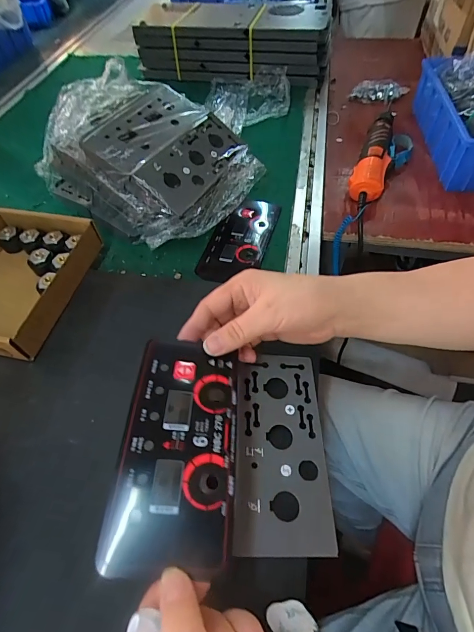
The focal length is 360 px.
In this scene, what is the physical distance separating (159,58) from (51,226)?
0.515 meters

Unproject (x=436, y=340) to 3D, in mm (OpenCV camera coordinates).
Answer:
(181, 22, 322)

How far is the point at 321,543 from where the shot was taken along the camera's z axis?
250 millimetres

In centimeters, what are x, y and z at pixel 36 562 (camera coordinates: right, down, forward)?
(-15.1, 18.5, 26.7)

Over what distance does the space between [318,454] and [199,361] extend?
0.121 m

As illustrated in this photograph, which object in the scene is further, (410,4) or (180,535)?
(410,4)

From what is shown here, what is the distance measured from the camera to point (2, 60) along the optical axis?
80.0cm

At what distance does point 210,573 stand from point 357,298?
20.3 centimetres

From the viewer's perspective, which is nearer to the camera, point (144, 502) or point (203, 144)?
point (144, 502)

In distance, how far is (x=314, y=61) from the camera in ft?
2.226

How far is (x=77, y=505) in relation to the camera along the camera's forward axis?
11.27 inches

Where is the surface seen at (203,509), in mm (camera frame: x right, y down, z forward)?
(-19, 111, 205)

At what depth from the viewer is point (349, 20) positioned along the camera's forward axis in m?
1.121

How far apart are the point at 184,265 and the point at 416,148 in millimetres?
480

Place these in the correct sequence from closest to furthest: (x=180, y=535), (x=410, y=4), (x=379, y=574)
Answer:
(x=180, y=535)
(x=379, y=574)
(x=410, y=4)

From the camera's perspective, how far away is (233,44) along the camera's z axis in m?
0.676

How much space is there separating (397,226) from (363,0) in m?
0.929

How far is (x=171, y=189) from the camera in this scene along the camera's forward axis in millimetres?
407

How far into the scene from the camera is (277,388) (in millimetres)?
312

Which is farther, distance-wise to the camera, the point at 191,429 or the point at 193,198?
the point at 193,198

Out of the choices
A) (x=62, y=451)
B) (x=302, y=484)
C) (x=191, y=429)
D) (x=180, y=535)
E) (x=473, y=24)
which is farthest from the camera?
(x=473, y=24)

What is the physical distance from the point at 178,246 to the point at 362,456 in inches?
14.90

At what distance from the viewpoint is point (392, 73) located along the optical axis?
0.857 metres
